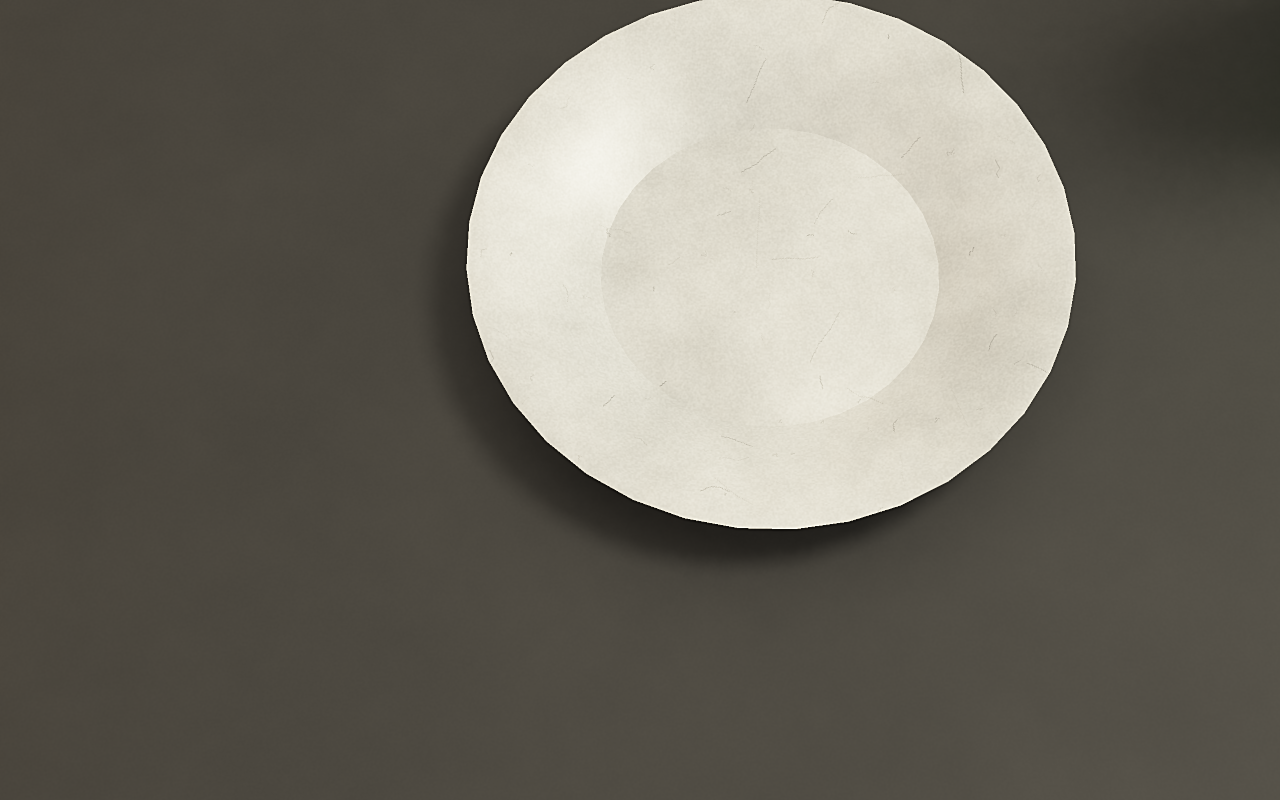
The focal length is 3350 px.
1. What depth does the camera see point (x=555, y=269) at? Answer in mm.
Roughly 888 mm.
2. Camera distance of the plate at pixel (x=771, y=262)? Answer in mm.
Roughly 895 mm.
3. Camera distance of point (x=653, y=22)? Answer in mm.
Roughly 914 mm.
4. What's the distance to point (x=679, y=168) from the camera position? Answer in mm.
Roughly 908 mm.
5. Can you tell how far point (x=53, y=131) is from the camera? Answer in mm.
Roughly 922 mm.
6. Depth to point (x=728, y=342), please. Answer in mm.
Roughly 885 mm.
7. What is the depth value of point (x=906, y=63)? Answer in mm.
Roughly 909 mm.
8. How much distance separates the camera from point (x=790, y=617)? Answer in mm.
Roughly 854 mm.
